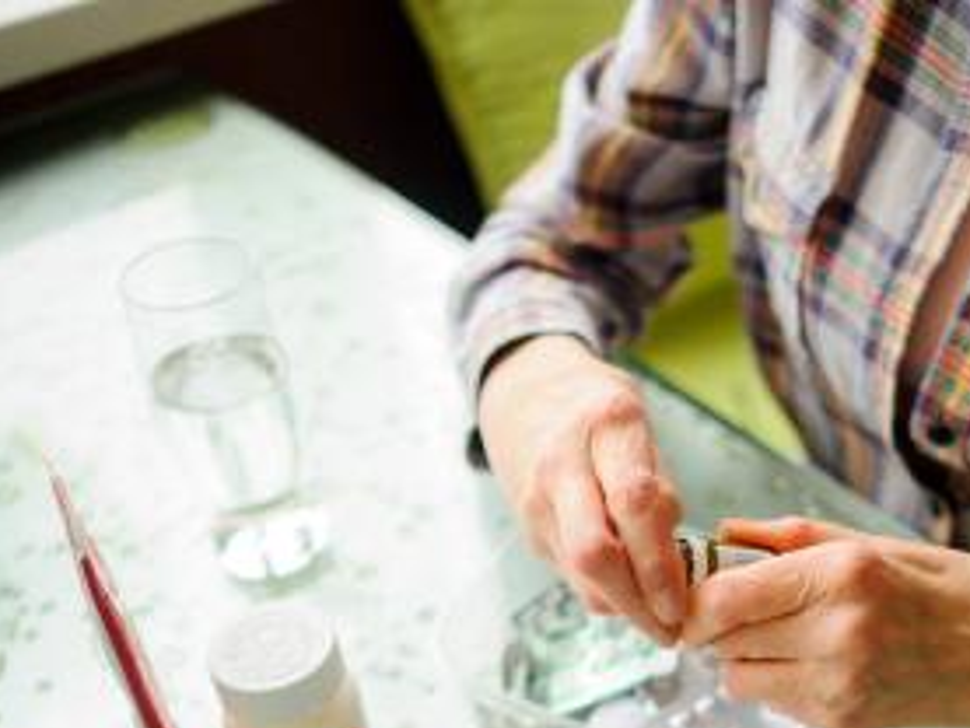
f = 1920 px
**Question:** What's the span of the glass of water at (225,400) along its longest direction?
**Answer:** 15.1 cm.

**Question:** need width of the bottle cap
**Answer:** 4.4 cm.

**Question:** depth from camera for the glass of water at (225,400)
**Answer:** 82.0 cm.

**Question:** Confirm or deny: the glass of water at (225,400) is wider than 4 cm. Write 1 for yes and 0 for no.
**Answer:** 1

